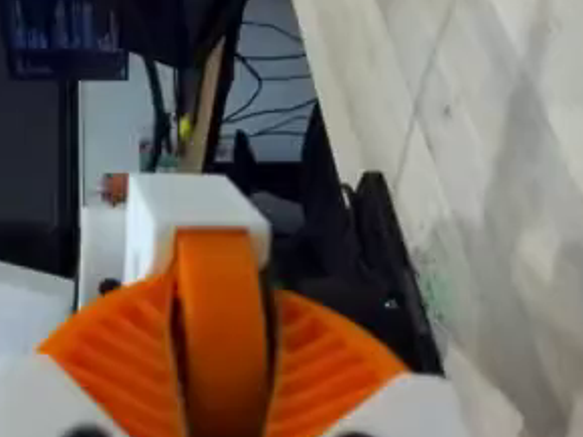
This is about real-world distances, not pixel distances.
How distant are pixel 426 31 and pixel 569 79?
13.8 cm

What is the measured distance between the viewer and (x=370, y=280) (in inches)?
18.86

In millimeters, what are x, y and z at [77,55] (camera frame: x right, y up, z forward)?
(-624, 479, 2114)

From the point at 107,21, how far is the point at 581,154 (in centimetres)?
193.7

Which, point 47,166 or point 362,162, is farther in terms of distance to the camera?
point 47,166

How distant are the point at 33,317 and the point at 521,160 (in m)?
0.222

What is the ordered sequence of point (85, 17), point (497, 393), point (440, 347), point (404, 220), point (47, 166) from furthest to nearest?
point (47, 166), point (85, 17), point (404, 220), point (440, 347), point (497, 393)

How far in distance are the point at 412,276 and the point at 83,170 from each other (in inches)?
92.28

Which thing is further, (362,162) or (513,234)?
(362,162)

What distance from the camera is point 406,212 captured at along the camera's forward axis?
46.1 cm

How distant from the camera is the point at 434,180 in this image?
0.425 meters

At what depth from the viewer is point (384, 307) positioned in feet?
1.417

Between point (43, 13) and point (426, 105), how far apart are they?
1841 mm

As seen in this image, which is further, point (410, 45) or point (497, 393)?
point (410, 45)

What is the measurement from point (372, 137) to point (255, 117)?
7.037 feet

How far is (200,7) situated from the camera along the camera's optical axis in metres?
1.133

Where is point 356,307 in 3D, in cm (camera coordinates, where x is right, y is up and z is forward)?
(3.6, -5.1, 42.6)

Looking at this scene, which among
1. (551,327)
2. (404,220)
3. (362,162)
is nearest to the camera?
(551,327)

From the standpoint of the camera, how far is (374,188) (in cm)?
48.6

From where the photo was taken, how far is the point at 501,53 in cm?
36.1

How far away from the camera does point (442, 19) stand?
417 mm

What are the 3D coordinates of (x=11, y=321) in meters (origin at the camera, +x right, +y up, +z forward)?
(-0.109, -0.040, 0.277)

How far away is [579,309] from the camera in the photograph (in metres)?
0.306
